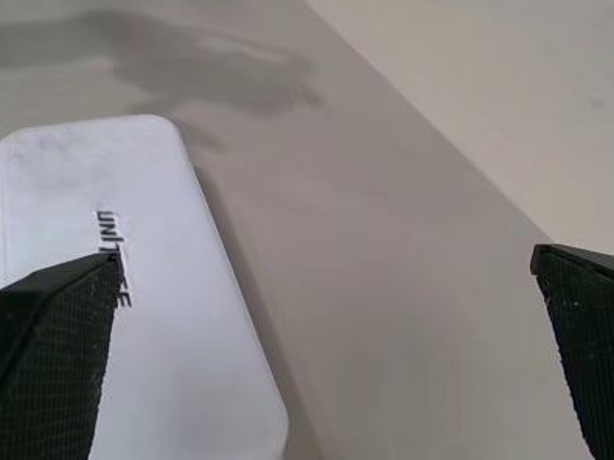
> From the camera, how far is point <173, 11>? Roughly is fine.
Looks like 47cm.
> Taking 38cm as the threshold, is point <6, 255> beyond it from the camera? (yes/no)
No
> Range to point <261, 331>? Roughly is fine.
Approximately 25cm.
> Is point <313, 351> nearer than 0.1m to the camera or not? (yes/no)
No
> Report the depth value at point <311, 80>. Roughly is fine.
I'd say 42cm.
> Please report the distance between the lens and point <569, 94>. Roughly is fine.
46cm or so.
